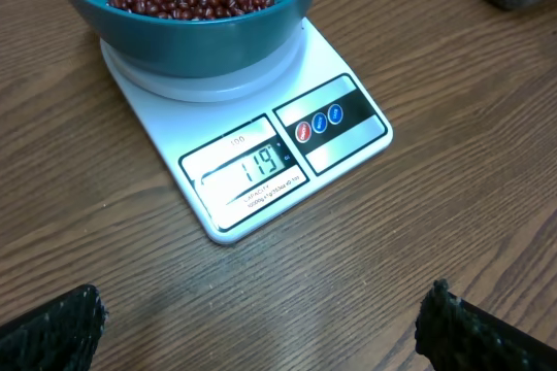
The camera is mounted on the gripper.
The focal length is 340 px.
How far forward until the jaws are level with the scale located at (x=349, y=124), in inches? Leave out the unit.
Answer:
6.4
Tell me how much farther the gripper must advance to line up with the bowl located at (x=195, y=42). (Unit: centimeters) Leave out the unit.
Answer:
10.4
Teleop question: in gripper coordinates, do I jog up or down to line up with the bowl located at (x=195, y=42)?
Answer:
up
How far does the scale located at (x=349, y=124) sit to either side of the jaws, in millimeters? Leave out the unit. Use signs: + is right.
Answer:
58
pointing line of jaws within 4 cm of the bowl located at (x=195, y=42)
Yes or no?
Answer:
no
